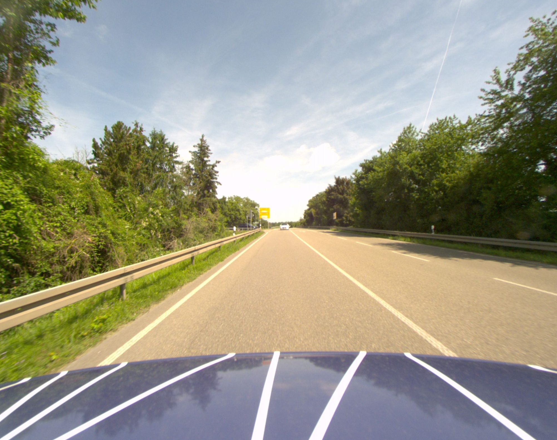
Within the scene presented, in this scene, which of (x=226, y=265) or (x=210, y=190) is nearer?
(x=226, y=265)

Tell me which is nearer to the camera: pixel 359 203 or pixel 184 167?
pixel 184 167

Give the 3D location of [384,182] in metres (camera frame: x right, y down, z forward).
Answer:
(10.44, -3.66, 25.16)

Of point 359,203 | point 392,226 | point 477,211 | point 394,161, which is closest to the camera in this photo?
point 477,211

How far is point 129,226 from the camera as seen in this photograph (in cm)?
1503

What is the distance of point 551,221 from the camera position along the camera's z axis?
458 inches

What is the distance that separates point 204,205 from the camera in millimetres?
29746

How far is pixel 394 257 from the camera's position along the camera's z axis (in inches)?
448

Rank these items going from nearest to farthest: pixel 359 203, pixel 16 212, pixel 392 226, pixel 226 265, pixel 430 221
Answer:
pixel 16 212 < pixel 226 265 < pixel 430 221 < pixel 392 226 < pixel 359 203

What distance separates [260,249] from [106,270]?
7976mm

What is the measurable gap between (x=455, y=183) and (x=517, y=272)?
41.3 feet

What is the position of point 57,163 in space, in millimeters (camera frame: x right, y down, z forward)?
(-9039, -2316, 10420)

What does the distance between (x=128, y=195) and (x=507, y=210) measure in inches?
960

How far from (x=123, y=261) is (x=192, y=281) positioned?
5767 millimetres

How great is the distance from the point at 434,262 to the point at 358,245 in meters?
7.32

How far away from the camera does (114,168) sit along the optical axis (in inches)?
694

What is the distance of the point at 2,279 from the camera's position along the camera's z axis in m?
5.76

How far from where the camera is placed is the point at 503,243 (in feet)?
38.4

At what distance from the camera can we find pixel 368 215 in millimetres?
35210

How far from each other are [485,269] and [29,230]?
43.0 feet

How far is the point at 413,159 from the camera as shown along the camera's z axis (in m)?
24.3

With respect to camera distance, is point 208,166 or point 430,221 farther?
point 208,166

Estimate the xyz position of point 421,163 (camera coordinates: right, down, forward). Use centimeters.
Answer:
(1284, -502, 2298)
